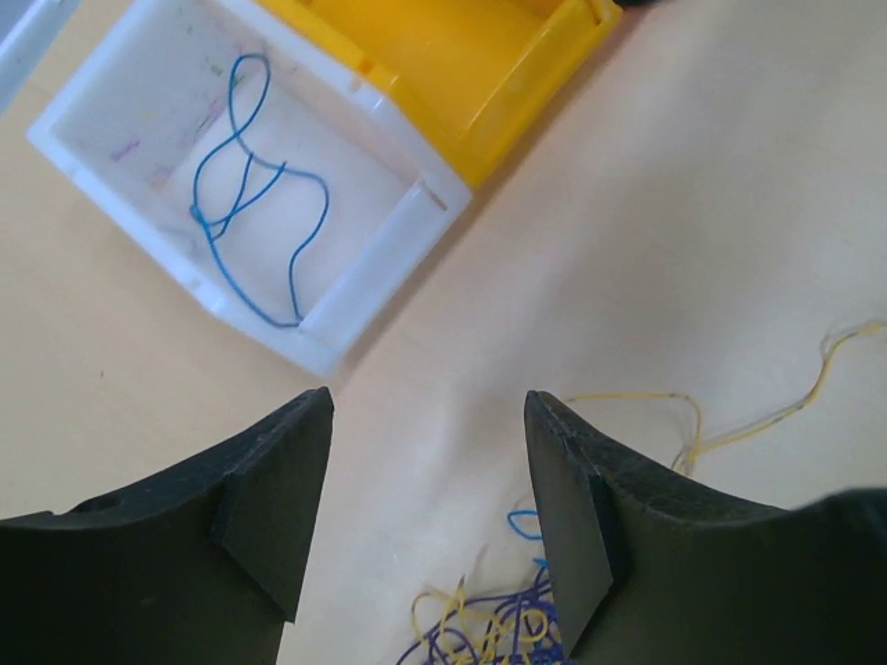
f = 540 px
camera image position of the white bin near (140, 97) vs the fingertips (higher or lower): higher
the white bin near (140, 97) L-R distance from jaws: left: 15.1 centimeters
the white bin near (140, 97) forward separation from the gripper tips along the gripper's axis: 18.8 centimeters
